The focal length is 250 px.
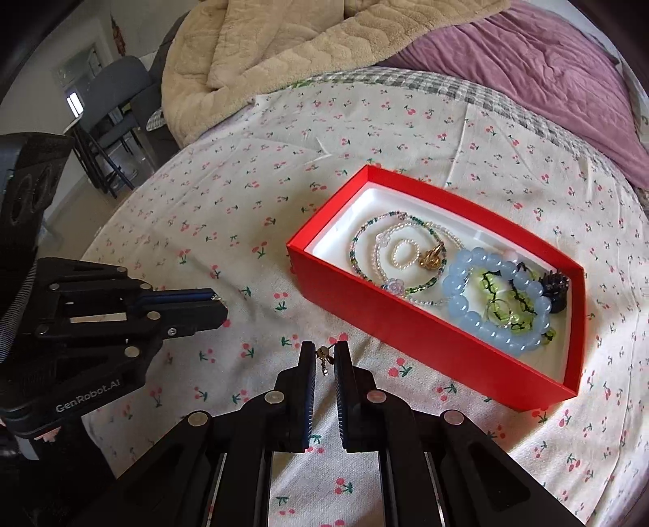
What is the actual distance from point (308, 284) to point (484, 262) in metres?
0.110

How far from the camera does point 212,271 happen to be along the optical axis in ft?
0.619

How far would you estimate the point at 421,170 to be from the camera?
0.233m

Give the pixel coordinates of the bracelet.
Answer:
(492, 302)

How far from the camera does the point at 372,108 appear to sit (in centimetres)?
30.2

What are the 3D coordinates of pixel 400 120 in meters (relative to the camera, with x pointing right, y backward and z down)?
(0.107, -0.289, -0.236)

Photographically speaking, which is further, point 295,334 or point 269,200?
point 269,200

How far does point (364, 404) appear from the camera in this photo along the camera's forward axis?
0.077m

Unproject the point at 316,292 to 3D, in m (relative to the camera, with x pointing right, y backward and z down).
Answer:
(-0.005, -0.158, 0.005)

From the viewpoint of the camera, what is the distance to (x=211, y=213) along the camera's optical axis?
0.245 meters

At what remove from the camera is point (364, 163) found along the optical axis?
244 mm

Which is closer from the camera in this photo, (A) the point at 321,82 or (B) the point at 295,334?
(B) the point at 295,334

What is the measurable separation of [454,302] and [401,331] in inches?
1.29

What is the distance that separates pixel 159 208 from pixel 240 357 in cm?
27.3

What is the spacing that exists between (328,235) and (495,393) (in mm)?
144

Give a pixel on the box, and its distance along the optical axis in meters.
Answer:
(422,345), 0.125 meters

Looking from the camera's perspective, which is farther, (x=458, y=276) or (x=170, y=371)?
(x=170, y=371)

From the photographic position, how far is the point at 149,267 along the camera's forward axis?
0.713 feet

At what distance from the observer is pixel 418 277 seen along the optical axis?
5.38 inches
